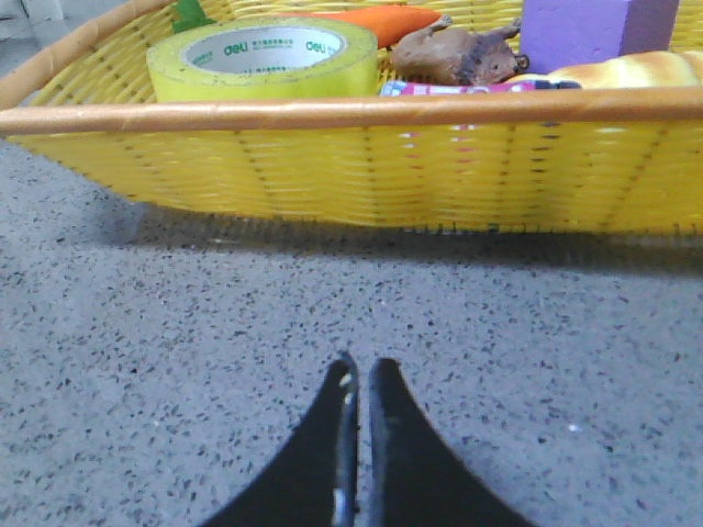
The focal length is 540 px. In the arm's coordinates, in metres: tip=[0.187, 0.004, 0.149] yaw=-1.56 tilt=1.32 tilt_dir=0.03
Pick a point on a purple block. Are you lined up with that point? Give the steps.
Purple block: pixel (598, 26)
Where the gripper would land, going straight down: (372, 505)
Error right in the picture ≈ 0.135 m
Error up in the picture ≈ 0.227 m
Picture right, in the arm's axes = (cos(yaw), sin(yaw)) = (cos(-1.56), sin(-1.56)) = (0.011, -1.000)
Picture up, in the arm's axes = (-sin(yaw), cos(yaw)) = (1.000, 0.011)
Move = error right × picture right + error up × picture up = 0.135 × (0.011, -1.000) + 0.227 × (1.000, 0.011) = (0.228, -0.133) m
New position = tip + move = (0.187, 0.004) + (0.228, -0.133) = (0.415, -0.129) m
Length of the move = √(0.228² + (-0.133)²) = 0.264 m
Lined up (within 0.02 m)? 0.264 ≥ 0.02, so no
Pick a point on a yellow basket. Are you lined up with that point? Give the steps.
Yellow basket: pixel (330, 166)
Where the gripper would land, going straight down: (372, 505)
Error right in the picture ≈ -0.007 m
Error up in the picture ≈ 0.095 m
Picture right, in the arm's axes = (cos(yaw), sin(yaw)) = (cos(-1.56), sin(-1.56)) = (0.011, -1.000)
Picture up, in the arm's axes = (-sin(yaw), cos(yaw)) = (1.000, 0.011)
Move = error right × picture right + error up × picture up = -0.007 × (0.011, -1.000) + 0.095 × (1.000, 0.011) = (0.095, 0.008) m
New position = tip + move = (0.187, 0.004) + (0.095, 0.008) = (0.282, 0.012) m
Length of the move = √(0.095² + 0.008²) = 0.095 m
Lined up (within 0.02 m)? 0.095 ≥ 0.02, so no
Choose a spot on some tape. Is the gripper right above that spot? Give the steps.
Tape: pixel (264, 57)
Where the gripper would land, going straight down: (372, 505)
Error right in the picture ≈ -0.047 m
Error up in the picture ≈ 0.241 m
Picture right, in the arm's axes = (cos(yaw), sin(yaw)) = (cos(-1.56), sin(-1.56)) = (0.011, -1.000)
Picture up, in the arm's axes = (-sin(yaw), cos(yaw)) = (1.000, 0.011)
Move = error right × picture right + error up × picture up = -0.047 × (0.011, -1.000) + 0.241 × (1.000, 0.011) = (0.240, 0.050) m
New position = tip + move = (0.187, 0.004) + (0.240, 0.050) = (0.427, 0.054) m
Length of the move = √(0.240² + 0.050²) = 0.245 m
Lined up (within 0.02 m)? 0.245 ≥ 0.02, so no
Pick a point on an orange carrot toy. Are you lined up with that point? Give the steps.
Orange carrot toy: pixel (379, 20)
Where the gripper would land, going straight down: (372, 505)
Error right in the picture ≈ 0.022 m
Error up in the picture ≈ 0.304 m
Picture right, in the arm's axes = (cos(yaw), sin(yaw)) = (cos(-1.56), sin(-1.56)) = (0.011, -1.000)
Picture up, in the arm's axes = (-sin(yaw), cos(yaw)) = (1.000, 0.011)
Move = error right × picture right + error up × picture up = 0.022 × (0.011, -1.000) + 0.304 × (1.000, 0.011) = (0.304, -0.019) m
New position = tip + move = (0.187, 0.004) + (0.304, -0.019) = (0.491, -0.015) m
Length of the move = √(0.304² + (-0.019)²) = 0.305 m
Lined up (within 0.02 m)? 0.305 ≥ 0.02, so no
